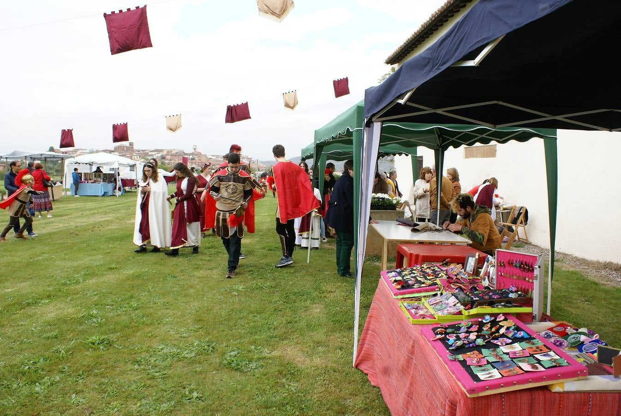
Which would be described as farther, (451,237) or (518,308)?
(451,237)

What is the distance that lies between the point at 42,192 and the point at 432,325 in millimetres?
13672

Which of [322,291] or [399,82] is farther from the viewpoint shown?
[322,291]

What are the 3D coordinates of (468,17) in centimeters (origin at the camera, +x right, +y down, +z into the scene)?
(69, -83, 171)

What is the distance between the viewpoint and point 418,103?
128 inches

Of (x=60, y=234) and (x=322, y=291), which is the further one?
(x=60, y=234)

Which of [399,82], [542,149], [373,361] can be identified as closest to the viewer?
[399,82]

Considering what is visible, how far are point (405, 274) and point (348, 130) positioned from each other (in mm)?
2206

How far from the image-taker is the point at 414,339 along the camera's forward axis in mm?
1993

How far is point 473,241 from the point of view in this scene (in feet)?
14.4

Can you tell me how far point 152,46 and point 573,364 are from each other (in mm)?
5759

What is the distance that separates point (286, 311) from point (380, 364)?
72.9 inches

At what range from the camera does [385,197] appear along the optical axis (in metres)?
7.24

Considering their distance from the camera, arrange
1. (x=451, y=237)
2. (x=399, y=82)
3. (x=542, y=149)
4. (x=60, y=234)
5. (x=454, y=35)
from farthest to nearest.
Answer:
(x=60, y=234) > (x=542, y=149) > (x=451, y=237) > (x=399, y=82) > (x=454, y=35)

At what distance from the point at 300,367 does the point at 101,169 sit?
89.6 ft

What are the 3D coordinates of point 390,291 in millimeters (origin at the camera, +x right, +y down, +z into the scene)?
(541, 563, 2643)

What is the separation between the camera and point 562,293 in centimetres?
509

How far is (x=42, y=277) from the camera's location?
5.78 metres

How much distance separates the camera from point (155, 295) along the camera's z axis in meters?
4.93

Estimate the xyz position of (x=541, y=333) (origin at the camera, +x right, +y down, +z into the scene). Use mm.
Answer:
(1220, 658, 2061)

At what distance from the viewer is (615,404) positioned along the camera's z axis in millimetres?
1562

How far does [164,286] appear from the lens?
530 cm

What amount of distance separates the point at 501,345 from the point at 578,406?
338mm
